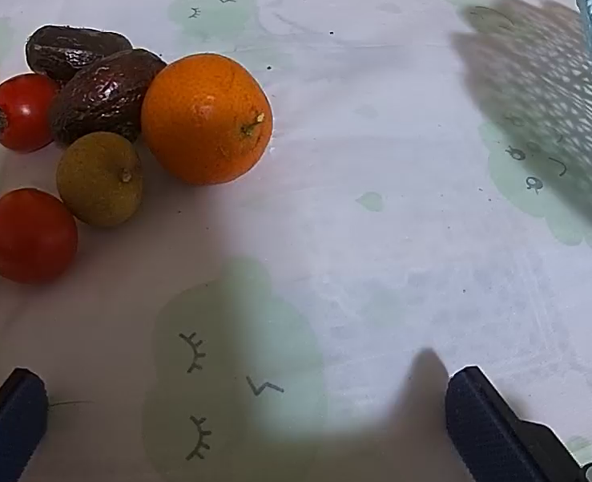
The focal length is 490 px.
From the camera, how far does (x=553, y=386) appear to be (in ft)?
0.402

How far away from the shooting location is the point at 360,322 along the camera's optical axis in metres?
0.133

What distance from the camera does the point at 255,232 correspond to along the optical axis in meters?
0.141

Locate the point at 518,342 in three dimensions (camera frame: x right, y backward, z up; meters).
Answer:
(0.065, -0.130, -0.029)

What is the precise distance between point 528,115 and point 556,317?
3.85 inches

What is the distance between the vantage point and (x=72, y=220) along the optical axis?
0.407 feet

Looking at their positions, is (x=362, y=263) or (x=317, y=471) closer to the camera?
(x=317, y=471)

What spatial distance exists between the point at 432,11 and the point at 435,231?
0.481ft

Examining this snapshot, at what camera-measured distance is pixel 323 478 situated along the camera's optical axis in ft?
0.346

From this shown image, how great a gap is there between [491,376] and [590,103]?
6.49 inches

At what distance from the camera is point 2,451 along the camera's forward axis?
0.078 m

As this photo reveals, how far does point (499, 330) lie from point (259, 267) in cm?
7.2

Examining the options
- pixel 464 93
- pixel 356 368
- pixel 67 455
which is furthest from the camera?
pixel 464 93

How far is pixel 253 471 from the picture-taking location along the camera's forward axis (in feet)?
0.345

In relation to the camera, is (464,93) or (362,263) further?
(464,93)

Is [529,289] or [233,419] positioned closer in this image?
[233,419]

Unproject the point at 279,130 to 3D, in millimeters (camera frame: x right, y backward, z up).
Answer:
(-5, -163, 37)

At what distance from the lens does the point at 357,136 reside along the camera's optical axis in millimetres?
166

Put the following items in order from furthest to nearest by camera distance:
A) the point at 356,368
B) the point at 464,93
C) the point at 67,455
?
the point at 464,93
the point at 356,368
the point at 67,455

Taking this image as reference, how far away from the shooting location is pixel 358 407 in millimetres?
118

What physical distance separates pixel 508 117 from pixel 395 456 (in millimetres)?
146

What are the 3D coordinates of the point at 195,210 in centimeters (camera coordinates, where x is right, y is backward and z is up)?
(-2.9, -14.1, 0.9)
